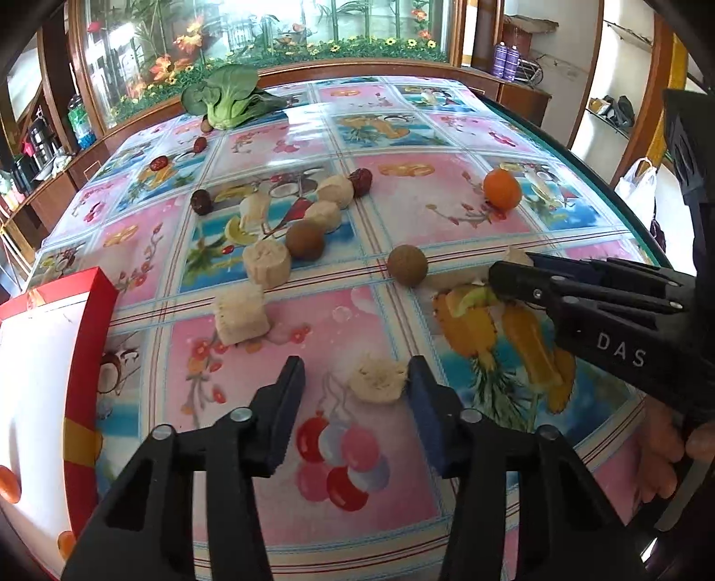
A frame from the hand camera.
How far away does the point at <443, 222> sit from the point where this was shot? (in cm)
18.8 cm.
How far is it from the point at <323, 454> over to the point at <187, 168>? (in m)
0.329 m.
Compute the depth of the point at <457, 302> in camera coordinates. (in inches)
5.8 in.
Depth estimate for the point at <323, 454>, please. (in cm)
10.3 cm.
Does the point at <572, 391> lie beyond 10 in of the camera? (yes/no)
No.
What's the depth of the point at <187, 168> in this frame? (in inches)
10.2 in.
